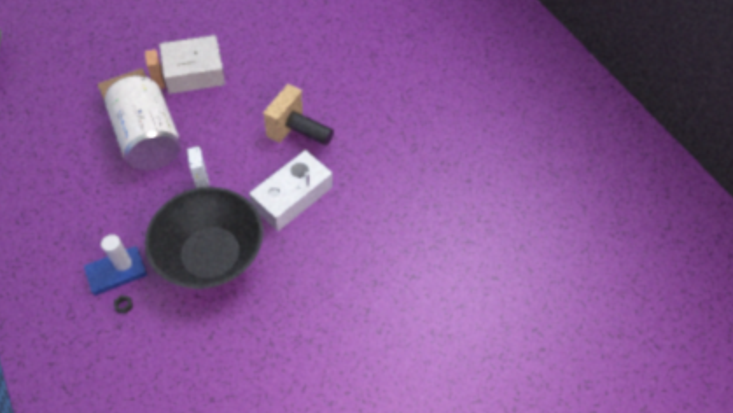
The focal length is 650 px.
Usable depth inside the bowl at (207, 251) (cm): 4.2
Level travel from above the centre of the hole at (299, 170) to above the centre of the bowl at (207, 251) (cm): 15.2
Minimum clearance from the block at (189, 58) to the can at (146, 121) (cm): 2.5
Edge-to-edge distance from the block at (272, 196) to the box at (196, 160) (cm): 5.8
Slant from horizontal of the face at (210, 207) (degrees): 53
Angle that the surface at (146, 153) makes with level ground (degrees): 90
